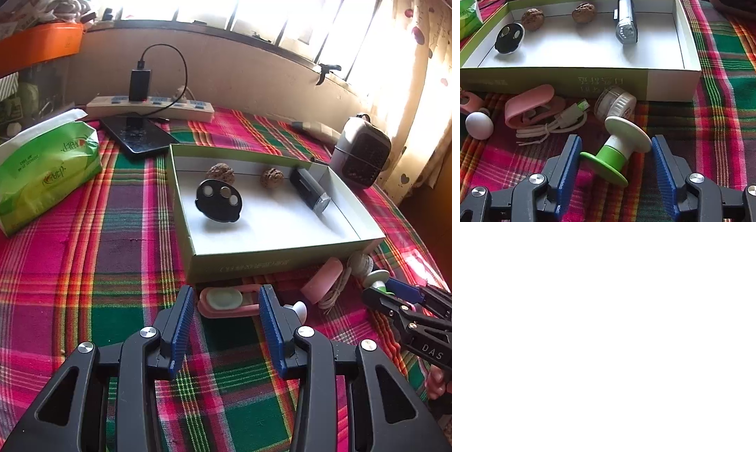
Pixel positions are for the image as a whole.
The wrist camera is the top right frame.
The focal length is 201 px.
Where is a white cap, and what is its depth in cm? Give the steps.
Location: (616, 103)
Edges: (599, 97), (629, 116)
Size in pixels = √((629 − 599)² + (116 − 97)²) = 36 px
Real size ≈ 2.4 cm
Depth = focal length × real size ÷ size in pixels = 201 × 2.4 ÷ 36 = 13.4 cm
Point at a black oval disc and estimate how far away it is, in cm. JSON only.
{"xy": [510, 39], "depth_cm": 21.0}
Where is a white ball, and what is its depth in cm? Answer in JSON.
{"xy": [479, 126], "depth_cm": 13.4}
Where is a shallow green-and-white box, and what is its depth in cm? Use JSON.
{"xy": [674, 79], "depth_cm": 13.4}
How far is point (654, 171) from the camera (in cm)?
12.3
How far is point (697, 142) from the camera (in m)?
0.131
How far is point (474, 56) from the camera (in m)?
0.200
